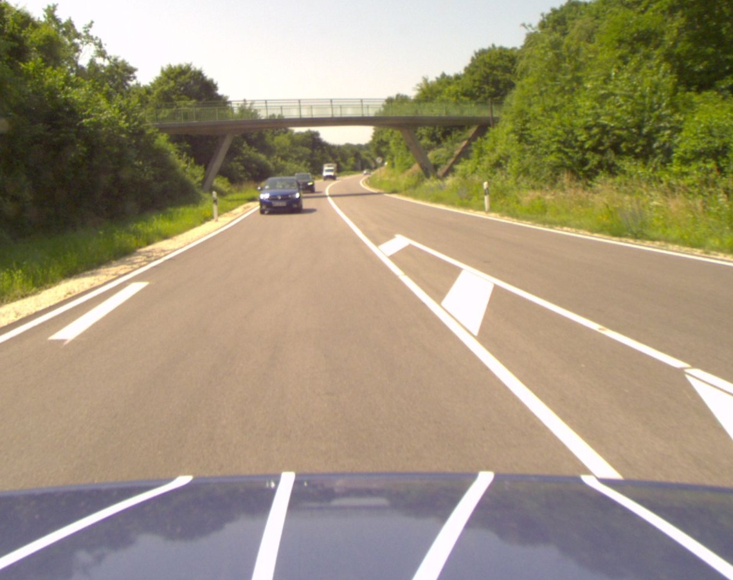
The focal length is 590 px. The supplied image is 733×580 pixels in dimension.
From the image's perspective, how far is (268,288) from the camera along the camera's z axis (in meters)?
8.72

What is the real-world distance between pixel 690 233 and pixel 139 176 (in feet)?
68.1

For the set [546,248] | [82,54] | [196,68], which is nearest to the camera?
[546,248]

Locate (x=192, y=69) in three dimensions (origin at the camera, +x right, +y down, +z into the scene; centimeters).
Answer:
(-1621, -2011, 4982)

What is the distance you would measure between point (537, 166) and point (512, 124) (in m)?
6.70

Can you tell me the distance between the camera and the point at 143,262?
11843 millimetres

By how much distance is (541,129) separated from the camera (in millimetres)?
25187

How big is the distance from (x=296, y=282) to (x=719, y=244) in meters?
8.21

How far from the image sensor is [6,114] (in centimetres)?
1236

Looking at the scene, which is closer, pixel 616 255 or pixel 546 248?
pixel 616 255

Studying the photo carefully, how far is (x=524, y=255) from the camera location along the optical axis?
11545mm

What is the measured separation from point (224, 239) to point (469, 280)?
823 cm

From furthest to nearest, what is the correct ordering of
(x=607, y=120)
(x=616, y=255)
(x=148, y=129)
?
(x=148, y=129)
(x=607, y=120)
(x=616, y=255)

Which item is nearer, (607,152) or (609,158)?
(609,158)

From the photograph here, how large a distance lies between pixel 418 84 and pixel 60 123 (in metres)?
44.7

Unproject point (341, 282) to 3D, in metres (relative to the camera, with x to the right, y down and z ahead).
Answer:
(-0.45, -0.15, 9.07)

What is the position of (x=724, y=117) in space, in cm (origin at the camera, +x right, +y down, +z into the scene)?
(975, -487, 1706)

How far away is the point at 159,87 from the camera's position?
155ft

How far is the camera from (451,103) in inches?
1779

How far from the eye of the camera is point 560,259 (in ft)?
36.1

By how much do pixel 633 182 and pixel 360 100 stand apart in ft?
82.5

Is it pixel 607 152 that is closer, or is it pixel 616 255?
pixel 616 255

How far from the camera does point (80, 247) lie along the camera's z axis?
11.9m
